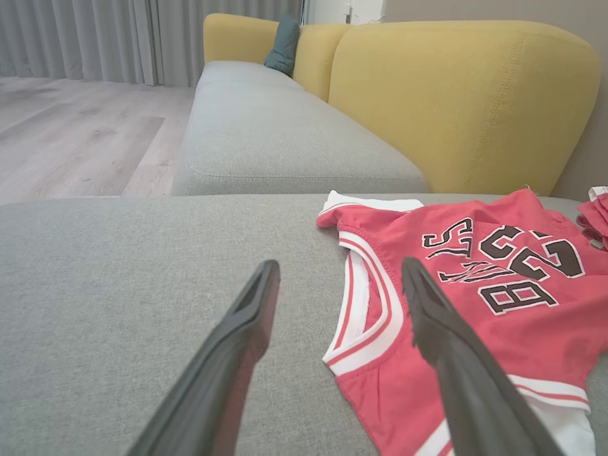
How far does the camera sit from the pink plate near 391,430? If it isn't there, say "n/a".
n/a
